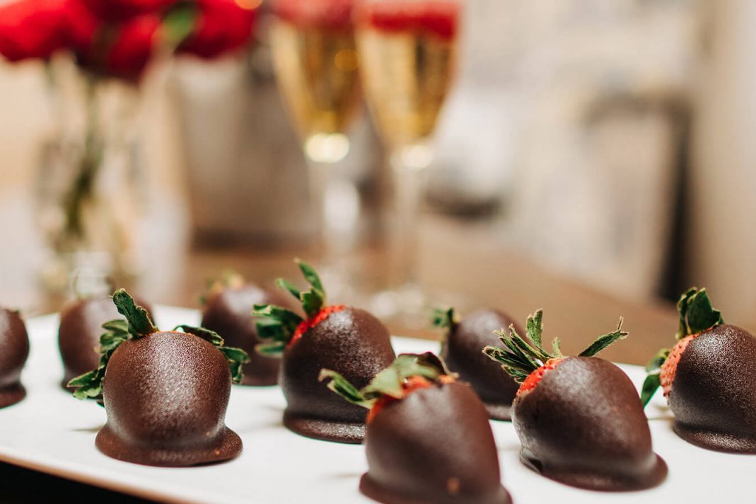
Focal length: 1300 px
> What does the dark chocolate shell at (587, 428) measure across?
About 41 mm.
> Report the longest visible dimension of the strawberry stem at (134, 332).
About 51 mm.
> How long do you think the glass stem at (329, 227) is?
About 81 mm.
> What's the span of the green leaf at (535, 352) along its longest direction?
About 40 mm.
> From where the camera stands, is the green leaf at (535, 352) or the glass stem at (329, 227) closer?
The green leaf.
